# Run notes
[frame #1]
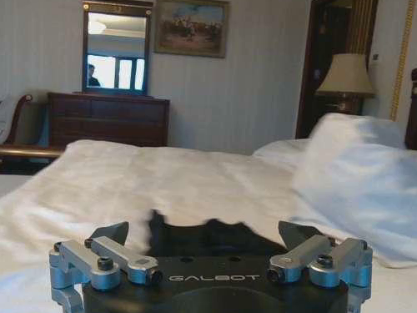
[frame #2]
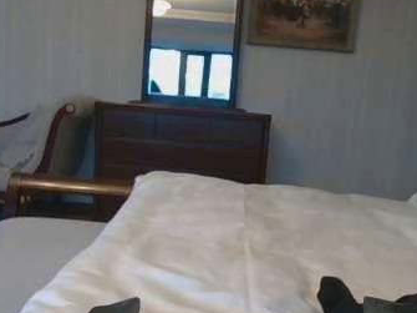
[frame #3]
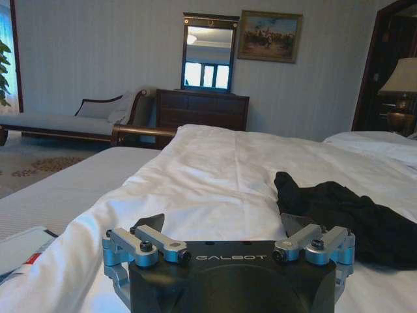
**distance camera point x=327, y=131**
3.68 metres.

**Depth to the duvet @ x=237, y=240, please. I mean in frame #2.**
0.92 metres.

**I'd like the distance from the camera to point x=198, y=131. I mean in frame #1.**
3.80 metres.

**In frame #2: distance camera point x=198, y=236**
0.94 metres.

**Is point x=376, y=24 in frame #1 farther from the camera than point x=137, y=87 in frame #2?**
No.

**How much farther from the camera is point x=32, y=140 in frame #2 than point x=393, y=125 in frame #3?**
0.85 metres.

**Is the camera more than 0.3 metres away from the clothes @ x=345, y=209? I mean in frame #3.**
Yes.

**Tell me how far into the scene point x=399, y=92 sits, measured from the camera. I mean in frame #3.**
2.23 metres.

